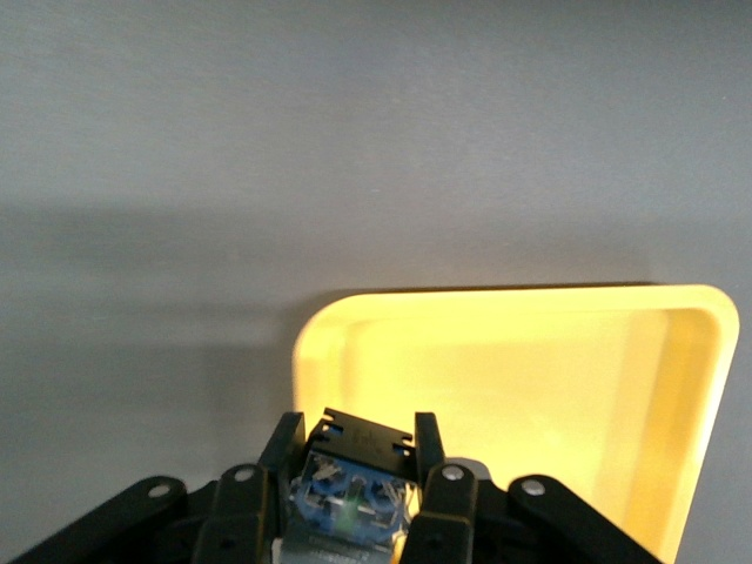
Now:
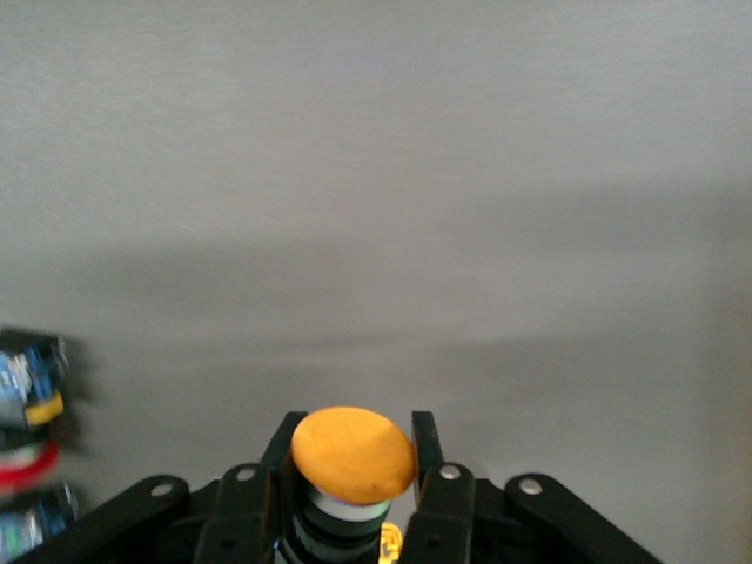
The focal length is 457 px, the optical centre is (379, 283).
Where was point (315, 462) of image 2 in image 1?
moved
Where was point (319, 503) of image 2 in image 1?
moved
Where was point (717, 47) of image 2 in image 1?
[186, 189]
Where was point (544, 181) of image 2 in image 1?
[43, 280]
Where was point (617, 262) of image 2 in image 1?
[126, 356]
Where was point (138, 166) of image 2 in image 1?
out of view
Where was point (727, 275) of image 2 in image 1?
[229, 375]
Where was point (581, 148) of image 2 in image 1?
[75, 256]
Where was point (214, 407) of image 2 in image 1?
out of view
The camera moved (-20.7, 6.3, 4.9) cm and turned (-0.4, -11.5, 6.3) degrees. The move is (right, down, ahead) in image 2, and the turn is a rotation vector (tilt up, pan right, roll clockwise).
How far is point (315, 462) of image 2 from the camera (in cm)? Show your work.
Same point in image 1: it moved, so can't triangulate
Depth ≈ 12.2 cm
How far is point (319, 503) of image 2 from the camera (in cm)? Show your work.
Same point in image 1: it moved, so can't triangulate
Depth ≈ 12.3 cm
